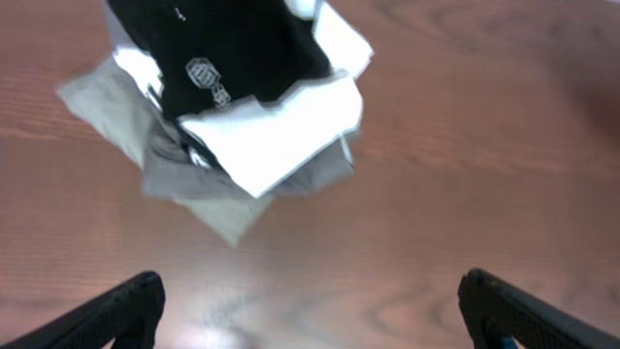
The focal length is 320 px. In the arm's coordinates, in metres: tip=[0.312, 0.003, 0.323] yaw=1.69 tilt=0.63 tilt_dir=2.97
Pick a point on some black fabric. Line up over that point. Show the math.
Black fabric: pixel (255, 42)
Going straight down, the gripper lands at: (258, 234)
Offset right in the picture ≈ -0.017 m
Offset up in the picture ≈ 0.175 m
Picture right, in the arm's axes = (cos(yaw), sin(yaw)) = (cos(1.69), sin(1.69)) = (-0.119, 0.993)
Picture up, in the arm's axes = (-sin(yaw), cos(yaw)) = (-0.993, -0.119)
Move = offset right × picture right + offset up × picture up = -0.017 × (-0.119, 0.993) + 0.175 × (-0.993, -0.119) = (-0.172, -0.038) m
Target = tip + move = (0.312, 0.003) + (-0.172, -0.038) = (0.140, -0.035) m
Length of the move = √((-0.172)² + (-0.038)²) = 0.176 m
Lined up before the move (within 0.02 m)? 0.176 ≥ 0.02, so no
